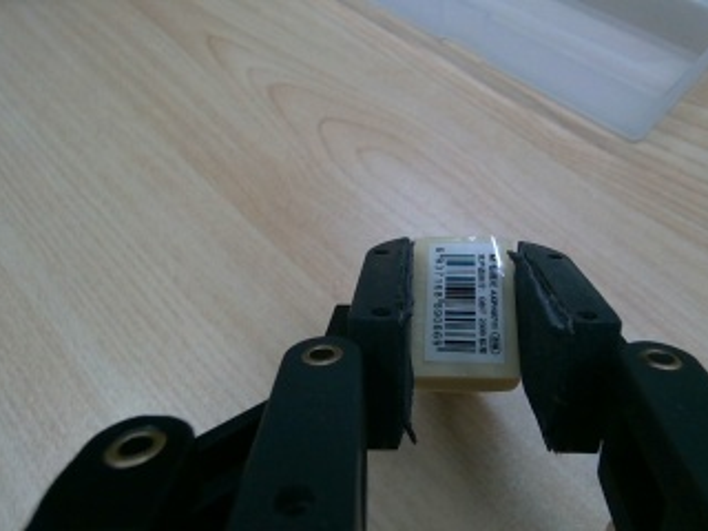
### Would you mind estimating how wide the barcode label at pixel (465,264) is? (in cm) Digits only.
1.5

